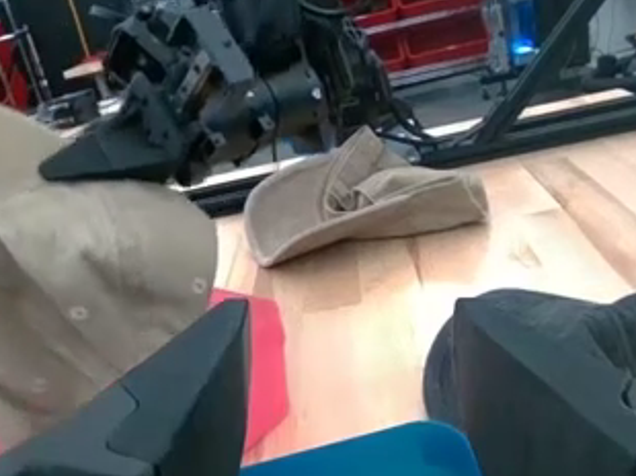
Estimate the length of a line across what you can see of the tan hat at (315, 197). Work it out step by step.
Actual size: about 20.0 cm
Endpoints: (244, 212), (447, 170)
Size in the image = sqrt((447 - 244)^2 + (212 - 170)^2) = 207 px
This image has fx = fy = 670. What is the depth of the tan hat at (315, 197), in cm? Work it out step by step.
Distance from the camera = focal length * actual size / size in the image = 670 * 20.0 / 207 = 64.7 cm
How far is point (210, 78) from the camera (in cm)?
36.7
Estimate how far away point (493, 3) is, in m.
3.503
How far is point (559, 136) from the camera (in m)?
0.755
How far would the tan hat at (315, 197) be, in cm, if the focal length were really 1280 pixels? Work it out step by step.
Distance from the camera = focal length * actual size / size in the image = 1280 * 20.0 / 207 = 123.7 cm
